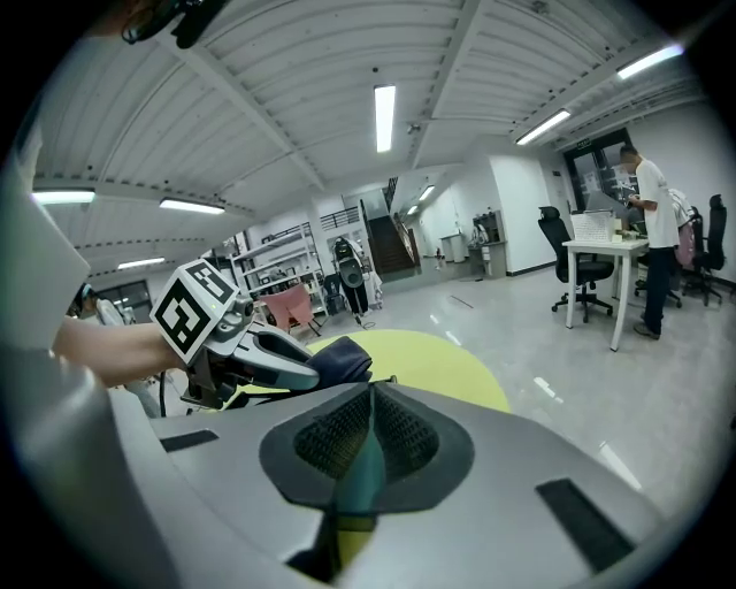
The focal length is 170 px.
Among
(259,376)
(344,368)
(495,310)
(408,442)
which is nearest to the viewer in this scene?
(408,442)

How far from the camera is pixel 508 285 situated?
8.318ft

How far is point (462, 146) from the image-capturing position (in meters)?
2.794

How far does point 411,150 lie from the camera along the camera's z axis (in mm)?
2847

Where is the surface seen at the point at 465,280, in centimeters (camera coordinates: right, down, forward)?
(202.4, -40.7, 357.9)

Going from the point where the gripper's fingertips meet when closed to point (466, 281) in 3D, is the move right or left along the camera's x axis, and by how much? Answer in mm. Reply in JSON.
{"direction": "right", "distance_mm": 2015}

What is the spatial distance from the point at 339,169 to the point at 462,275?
3670mm

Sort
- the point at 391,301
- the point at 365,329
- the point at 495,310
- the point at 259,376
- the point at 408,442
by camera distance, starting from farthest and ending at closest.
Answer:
the point at 391,301 → the point at 365,329 → the point at 495,310 → the point at 259,376 → the point at 408,442

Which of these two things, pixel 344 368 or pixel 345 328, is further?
pixel 345 328

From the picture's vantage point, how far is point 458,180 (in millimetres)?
3716

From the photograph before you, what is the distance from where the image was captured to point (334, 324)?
9.734ft

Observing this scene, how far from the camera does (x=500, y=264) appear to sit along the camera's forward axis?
9.908 ft

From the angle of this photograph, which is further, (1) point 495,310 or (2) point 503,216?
(2) point 503,216

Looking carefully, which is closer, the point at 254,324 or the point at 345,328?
the point at 254,324

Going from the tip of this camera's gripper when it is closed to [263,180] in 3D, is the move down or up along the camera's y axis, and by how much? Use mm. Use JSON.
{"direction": "up", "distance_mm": 2237}

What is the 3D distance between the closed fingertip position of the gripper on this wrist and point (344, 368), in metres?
0.108

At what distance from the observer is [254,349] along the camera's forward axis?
16.7cm

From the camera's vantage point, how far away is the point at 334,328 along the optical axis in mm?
2792

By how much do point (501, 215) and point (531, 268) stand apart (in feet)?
4.144

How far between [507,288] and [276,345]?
3246mm

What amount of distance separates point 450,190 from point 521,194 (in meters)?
2.062

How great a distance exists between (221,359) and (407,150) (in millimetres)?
4148

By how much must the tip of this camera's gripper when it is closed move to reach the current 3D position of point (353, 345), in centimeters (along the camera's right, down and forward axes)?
(-2.0, 1.2, 12.6)

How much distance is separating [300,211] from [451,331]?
15.103ft

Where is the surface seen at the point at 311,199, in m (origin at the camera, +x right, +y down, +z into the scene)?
(-1.410, -2.242, 3.513)

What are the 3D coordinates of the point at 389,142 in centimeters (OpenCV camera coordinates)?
(22.0, -217.3, 193.4)

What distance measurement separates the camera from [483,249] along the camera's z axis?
318.2 cm
